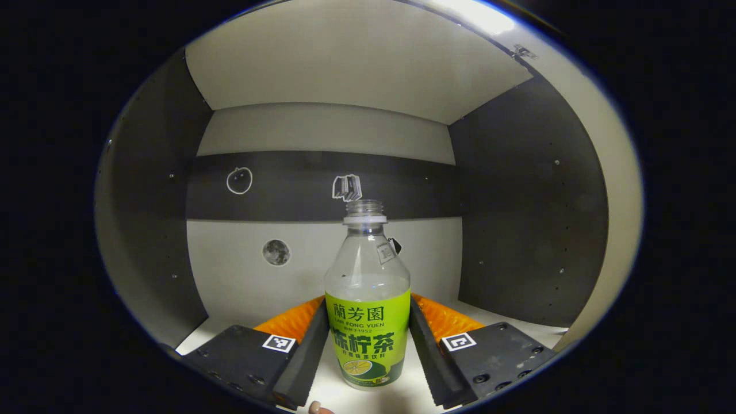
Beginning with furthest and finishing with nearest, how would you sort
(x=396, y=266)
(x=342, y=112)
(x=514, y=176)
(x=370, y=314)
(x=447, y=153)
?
(x=447, y=153) > (x=342, y=112) > (x=514, y=176) > (x=396, y=266) > (x=370, y=314)

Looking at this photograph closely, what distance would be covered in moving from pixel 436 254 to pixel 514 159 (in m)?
0.227

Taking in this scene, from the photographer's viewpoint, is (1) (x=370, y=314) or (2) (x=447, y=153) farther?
(2) (x=447, y=153)

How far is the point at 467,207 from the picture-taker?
317 millimetres

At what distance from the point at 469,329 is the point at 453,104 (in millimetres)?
374

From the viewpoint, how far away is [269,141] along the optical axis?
9.19 inches

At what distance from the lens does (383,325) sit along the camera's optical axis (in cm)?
9.3

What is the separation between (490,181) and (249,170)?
0.382 m

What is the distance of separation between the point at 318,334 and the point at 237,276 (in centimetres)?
20.0

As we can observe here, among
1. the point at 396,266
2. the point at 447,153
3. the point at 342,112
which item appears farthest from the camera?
the point at 447,153

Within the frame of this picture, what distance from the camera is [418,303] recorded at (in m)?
0.119

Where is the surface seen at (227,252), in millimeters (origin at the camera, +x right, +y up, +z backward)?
(-203, -69, -203)

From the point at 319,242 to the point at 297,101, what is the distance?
0.272 metres

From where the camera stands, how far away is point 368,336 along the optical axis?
9.1 centimetres

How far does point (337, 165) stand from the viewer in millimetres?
260

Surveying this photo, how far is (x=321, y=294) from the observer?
238 millimetres

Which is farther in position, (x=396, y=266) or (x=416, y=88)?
(x=416, y=88)

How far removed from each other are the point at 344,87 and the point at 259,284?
36.6 cm

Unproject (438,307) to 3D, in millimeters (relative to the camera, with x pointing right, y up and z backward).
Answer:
(51, -80, -108)

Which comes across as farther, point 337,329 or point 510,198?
point 510,198

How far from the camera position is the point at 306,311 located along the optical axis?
4.25 inches

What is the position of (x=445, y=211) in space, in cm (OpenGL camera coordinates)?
(14.1, -0.3, -31.3)

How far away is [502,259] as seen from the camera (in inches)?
9.06
